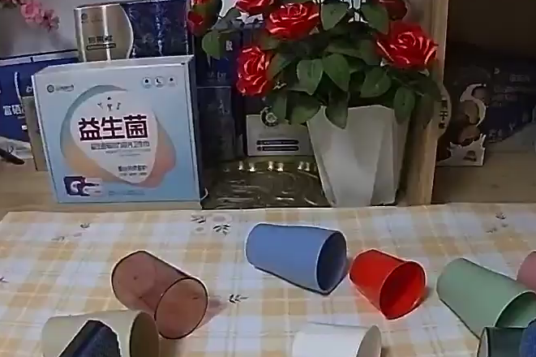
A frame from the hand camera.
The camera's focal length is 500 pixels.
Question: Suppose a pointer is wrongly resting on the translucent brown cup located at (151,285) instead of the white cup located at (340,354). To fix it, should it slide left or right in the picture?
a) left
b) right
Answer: b

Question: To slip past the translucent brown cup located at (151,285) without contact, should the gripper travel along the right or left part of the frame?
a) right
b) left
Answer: a

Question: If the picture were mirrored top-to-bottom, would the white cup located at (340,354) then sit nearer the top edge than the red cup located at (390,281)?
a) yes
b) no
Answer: a

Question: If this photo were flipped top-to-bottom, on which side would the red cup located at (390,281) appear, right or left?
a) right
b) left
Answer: a

